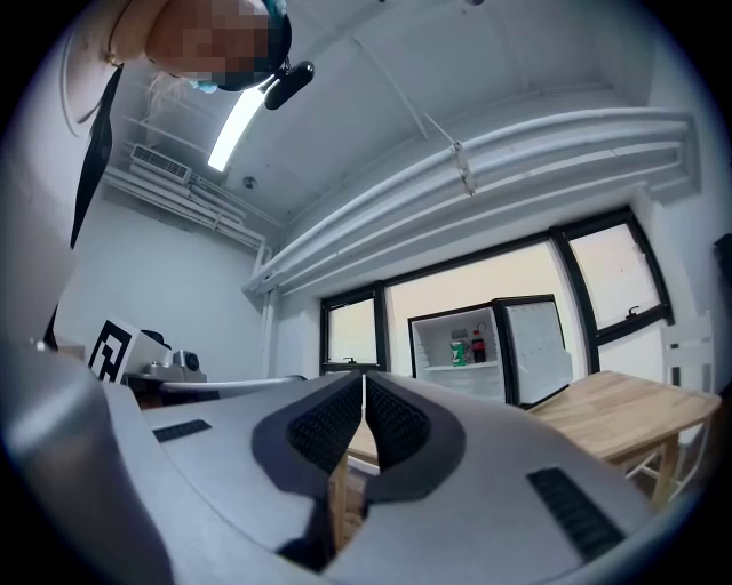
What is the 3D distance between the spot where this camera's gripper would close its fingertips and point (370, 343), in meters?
1.719

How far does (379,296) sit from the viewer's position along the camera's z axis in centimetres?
173.9

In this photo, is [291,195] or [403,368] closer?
[403,368]

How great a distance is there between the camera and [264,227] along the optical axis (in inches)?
102.37

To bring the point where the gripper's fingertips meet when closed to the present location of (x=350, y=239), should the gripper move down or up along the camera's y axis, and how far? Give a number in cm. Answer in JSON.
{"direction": "up", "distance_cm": 47.4}

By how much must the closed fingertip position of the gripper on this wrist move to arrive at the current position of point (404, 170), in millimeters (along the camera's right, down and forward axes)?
(225, -757, 795)

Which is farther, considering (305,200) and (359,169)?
(305,200)

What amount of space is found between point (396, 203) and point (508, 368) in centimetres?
113.5

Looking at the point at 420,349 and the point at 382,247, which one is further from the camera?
the point at 382,247

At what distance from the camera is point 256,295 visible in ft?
8.014

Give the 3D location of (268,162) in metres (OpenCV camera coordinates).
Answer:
(-1.296, -1.645, 1.771)

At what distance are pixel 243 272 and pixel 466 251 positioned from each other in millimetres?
2937

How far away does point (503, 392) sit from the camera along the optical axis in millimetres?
498

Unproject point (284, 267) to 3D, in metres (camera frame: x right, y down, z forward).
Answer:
(-0.992, -0.247, 1.928)

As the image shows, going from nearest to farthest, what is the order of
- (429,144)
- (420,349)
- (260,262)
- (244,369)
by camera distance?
(420,349)
(429,144)
(244,369)
(260,262)

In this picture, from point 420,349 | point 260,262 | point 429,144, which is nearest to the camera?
point 420,349

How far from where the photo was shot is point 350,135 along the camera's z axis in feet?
5.078

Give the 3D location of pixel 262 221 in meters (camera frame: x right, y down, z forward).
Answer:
(-1.805, -1.163, 2.588)

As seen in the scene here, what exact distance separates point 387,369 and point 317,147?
251.7 cm

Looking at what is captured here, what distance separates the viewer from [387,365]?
4.788 ft

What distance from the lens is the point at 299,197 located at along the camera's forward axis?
2.345 m

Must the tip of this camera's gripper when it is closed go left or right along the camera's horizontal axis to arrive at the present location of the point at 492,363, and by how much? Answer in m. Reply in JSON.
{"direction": "right", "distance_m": 0.555}

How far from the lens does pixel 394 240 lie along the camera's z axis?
150.5 cm

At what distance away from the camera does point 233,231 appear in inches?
83.47

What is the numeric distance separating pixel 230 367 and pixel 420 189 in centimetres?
283.5

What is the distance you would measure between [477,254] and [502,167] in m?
0.710

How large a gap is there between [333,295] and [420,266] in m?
1.168
